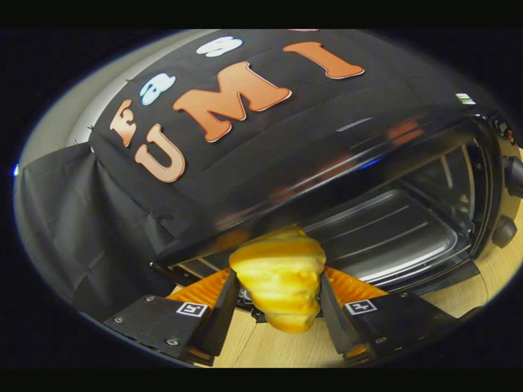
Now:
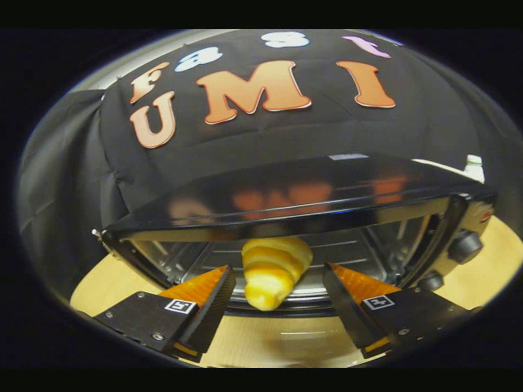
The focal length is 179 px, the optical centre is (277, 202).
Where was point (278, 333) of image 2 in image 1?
hidden
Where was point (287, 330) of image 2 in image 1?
hidden
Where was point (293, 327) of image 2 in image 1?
hidden
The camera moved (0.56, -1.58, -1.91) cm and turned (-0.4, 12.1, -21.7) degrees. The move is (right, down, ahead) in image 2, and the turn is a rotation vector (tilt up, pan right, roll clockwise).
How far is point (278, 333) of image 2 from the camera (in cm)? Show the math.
Same point in image 1: hidden, so can't triangulate
Estimated depth ≈ 16.6 cm
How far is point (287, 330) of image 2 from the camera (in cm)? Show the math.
Same point in image 1: hidden, so can't triangulate
Estimated depth ≈ 16.8 cm
